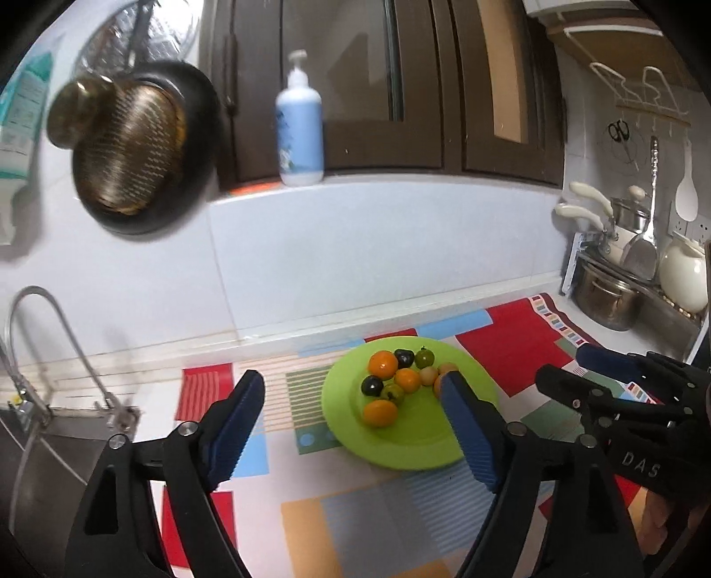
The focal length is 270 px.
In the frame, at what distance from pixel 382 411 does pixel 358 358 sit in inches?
4.23

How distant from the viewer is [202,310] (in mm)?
346

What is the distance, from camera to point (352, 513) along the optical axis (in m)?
0.201

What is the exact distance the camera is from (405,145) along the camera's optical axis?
1.250 ft

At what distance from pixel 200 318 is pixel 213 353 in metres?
0.056

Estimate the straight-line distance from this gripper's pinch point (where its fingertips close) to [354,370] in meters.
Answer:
0.237

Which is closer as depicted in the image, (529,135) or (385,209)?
(385,209)

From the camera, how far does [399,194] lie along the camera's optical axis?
348 millimetres

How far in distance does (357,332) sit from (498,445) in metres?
0.351

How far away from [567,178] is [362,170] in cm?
55.4

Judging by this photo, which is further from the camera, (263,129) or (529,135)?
(529,135)

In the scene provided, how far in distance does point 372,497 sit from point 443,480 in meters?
0.075

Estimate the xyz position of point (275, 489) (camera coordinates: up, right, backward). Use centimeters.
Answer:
(-19.2, -7.8, -22.3)

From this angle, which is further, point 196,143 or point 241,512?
point 196,143

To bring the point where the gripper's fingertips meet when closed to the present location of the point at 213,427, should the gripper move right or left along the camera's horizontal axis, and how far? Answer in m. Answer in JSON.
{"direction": "left", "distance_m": 0.045}

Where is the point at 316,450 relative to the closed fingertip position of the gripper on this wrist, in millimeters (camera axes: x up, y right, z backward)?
(-129, -39, -138)

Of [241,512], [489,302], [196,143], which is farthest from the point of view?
[489,302]

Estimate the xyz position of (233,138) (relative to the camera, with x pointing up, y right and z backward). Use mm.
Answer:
(230, -168, -308)

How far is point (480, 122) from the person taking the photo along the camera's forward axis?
38.2 cm

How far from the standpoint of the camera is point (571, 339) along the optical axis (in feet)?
1.290

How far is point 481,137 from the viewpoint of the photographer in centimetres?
39.7

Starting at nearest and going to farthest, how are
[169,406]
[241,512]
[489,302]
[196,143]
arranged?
[241,512] → [196,143] → [169,406] → [489,302]

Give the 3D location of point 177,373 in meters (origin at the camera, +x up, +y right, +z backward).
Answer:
(-0.113, -0.275, -0.357)

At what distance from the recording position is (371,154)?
1.232 ft

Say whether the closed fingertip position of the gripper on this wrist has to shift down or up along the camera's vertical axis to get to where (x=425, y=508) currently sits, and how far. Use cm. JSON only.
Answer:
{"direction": "down", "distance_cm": 16.2}

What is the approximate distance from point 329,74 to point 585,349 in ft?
1.525

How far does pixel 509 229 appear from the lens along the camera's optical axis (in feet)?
1.405
